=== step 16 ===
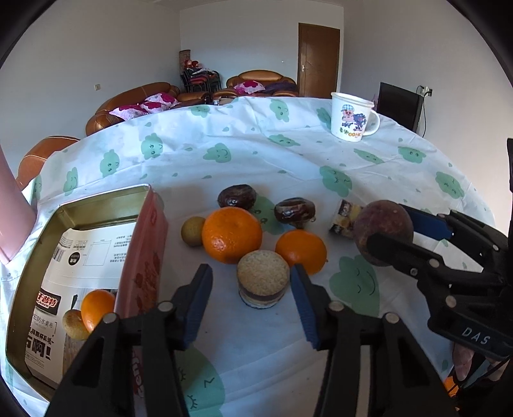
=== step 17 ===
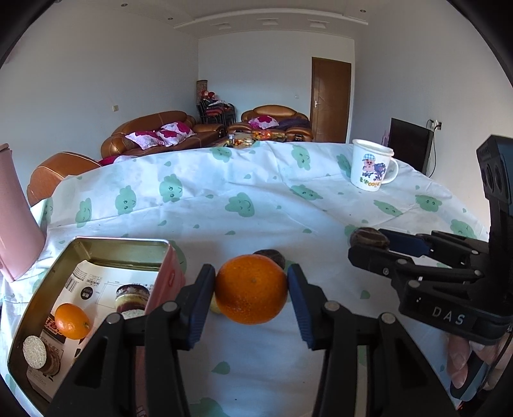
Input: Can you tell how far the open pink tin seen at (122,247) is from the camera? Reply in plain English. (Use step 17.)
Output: The camera's distance to the open pink tin seen at (122,247) comes out to 17.6 cm.
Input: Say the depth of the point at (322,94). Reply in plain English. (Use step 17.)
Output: Relative to the camera, the point at (322,94) sits at a depth of 340.2 cm.
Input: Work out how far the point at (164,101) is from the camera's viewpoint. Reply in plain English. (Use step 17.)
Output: As far as I can tell, the point at (164,101) is 290.2 cm from the camera.
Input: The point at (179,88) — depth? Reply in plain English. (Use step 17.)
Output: The point at (179,88) sits 318.2 cm from the camera.
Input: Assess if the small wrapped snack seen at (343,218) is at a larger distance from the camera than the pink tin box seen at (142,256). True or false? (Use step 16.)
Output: true
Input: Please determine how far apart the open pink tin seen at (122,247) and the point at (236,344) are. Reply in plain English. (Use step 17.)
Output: The real-world distance between the open pink tin seen at (122,247) and the point at (236,344) is approximately 15.0 cm.
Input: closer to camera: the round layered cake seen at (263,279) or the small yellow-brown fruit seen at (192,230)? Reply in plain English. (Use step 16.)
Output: For the round layered cake seen at (263,279) versus the small yellow-brown fruit seen at (192,230), closer to the camera is the round layered cake.
